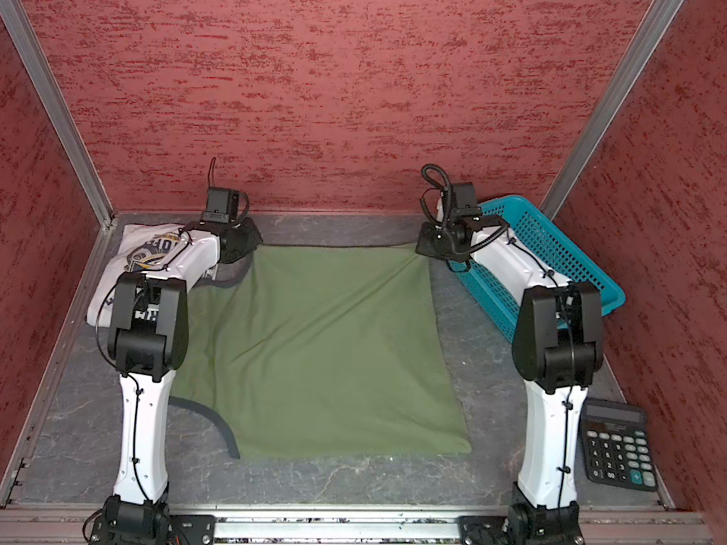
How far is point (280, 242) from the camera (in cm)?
118.9
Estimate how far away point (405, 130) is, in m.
1.071
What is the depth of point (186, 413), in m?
0.890
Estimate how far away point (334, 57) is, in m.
0.929
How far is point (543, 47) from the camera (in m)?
0.923
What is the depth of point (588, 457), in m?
0.836
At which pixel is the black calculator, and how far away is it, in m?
(615, 440), 0.850 m
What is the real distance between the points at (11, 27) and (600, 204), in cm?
128.8
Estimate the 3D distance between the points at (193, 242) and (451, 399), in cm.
58.5
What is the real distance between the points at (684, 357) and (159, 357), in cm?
89.6
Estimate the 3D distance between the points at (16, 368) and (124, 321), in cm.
44.4
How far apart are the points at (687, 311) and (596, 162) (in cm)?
41.2
